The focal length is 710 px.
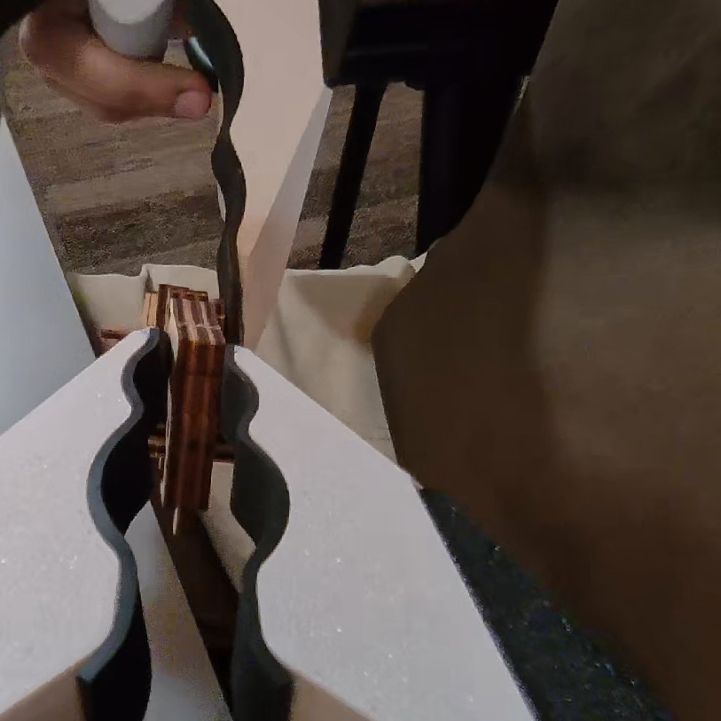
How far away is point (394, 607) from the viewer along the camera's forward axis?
3.07 inches

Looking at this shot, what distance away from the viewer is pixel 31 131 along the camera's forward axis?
149.3 centimetres

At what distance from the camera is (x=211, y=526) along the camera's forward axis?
0.751 feet

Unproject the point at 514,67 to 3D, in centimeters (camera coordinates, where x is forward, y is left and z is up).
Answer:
(40.2, -7.0, 14.6)

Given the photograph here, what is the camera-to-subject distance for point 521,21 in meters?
0.385

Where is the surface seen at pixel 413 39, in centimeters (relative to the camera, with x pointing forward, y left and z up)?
(36.6, -1.8, 15.0)

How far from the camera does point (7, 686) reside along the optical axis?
0.060m

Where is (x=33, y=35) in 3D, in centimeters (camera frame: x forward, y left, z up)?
(20.1, 9.7, 9.5)

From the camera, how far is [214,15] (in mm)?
159

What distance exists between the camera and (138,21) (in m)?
0.200

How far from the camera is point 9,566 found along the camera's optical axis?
0.073 meters

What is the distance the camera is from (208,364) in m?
0.131
